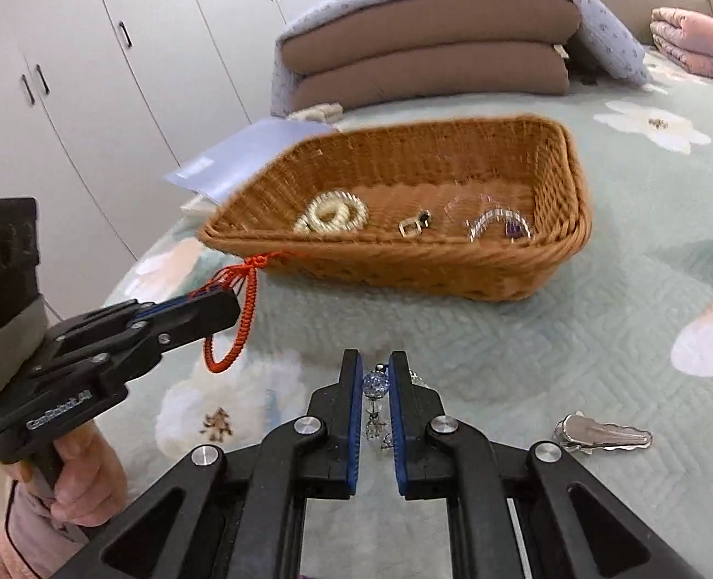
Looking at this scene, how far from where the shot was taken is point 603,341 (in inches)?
5.92

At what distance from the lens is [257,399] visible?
0.677ft

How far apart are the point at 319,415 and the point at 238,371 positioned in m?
0.16

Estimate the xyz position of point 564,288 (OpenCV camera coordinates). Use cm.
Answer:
(13.3, 0.0, 18.5)

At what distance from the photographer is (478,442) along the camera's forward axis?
70mm

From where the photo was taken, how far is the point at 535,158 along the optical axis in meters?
0.24

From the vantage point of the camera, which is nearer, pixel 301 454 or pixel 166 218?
pixel 301 454

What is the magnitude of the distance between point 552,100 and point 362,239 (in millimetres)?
498

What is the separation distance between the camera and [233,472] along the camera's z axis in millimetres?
69

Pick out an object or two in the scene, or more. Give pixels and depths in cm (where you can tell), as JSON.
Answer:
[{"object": "purple stone", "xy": [514, 230]}, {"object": "silver hair clip", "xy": [601, 436], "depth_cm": 11.3}, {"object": "wicker basket", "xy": [566, 250], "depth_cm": 12.7}, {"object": "small black-stone pendant", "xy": [414, 223], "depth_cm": 24.7}, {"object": "red cord bracelet", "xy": [234, 325]}, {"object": "pearl bracelet", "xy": [333, 215]}]

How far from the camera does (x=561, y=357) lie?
6.14 inches

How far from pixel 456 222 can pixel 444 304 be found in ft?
0.22

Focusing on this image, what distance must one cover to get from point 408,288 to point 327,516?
0.15 metres

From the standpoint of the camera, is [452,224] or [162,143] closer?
[452,224]

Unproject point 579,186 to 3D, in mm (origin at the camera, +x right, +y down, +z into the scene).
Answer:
(124, -57, 150)

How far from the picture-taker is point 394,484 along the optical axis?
5.61 inches

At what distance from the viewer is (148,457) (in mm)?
195

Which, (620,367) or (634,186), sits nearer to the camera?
(620,367)
